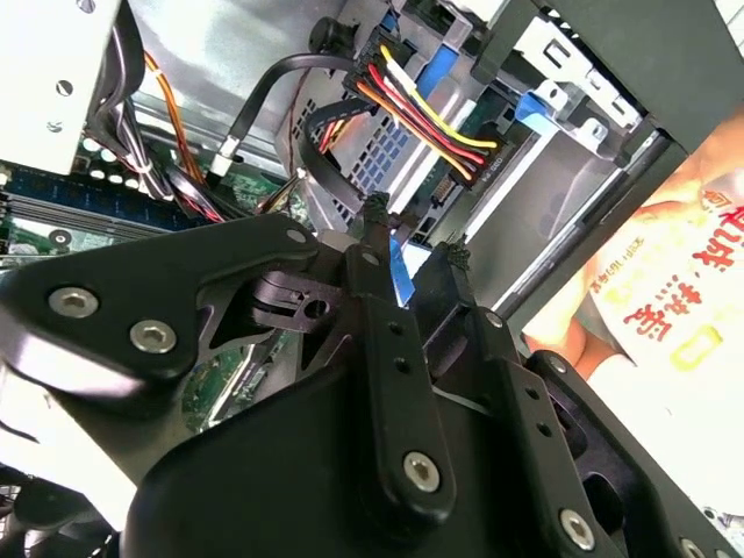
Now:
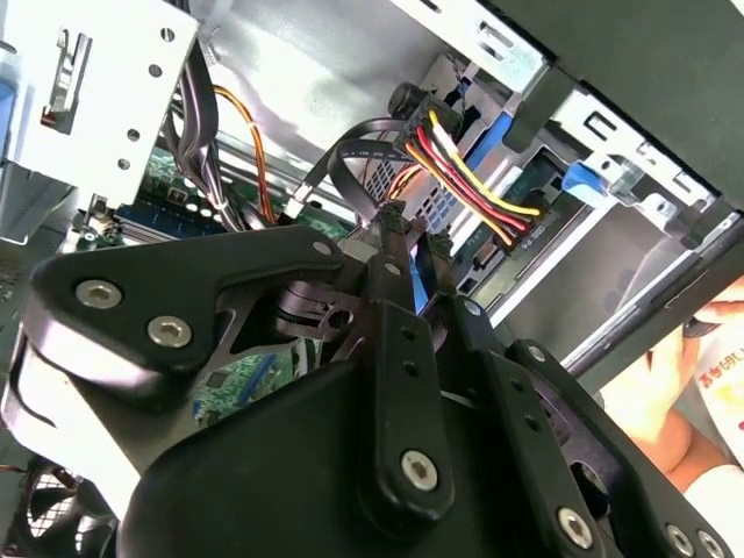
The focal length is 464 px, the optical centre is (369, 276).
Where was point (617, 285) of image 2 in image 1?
[550, 208]
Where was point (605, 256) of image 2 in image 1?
[536, 182]
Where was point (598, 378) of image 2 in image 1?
[543, 297]
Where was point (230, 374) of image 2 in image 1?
hidden
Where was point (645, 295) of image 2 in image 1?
[582, 215]
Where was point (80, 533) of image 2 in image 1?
[27, 548]
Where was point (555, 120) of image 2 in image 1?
[517, 49]
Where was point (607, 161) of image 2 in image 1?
[555, 88]
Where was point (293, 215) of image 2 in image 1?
[221, 173]
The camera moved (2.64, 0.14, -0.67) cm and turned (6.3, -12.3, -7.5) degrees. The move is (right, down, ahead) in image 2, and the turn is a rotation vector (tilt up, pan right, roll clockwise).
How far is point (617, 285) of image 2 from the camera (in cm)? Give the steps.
In image 1: (550, 208)
Lens distortion: small
Without the rotation = (550, 208) rotated by (-6.3, 12.3, 7.5) degrees = (680, 288)
Disparity in x = 680 - 617 = 63 px
Pixels from centre = 680 - 369 = 311 px
Depth = (focal length * move right - pixels from centre * move ahead) / disparity = (464 * 2.64 - 311 * (-0.67)) / 63 = (1224.96 - (-208.37)) / 63 = 1433.33 / 63 = 22.8 cm
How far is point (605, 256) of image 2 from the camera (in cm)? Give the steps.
In image 1: (536, 182)
Lens distortion: small
Without the rotation = (536, 182) rotated by (-6.3, 12.3, 7.5) degrees = (665, 258)
Disparity in x = 665 - 605 = 60 px
Pixels from centre = 665 - 369 = 296 px
Depth = (focal length * move right - pixels from centre * move ahead) / disparity = (464 * 2.64 - 296 * (-0.67)) / 60 = (1224.96 - (-198.32)) / 60 = 1423.28 / 60 = 23.7 cm
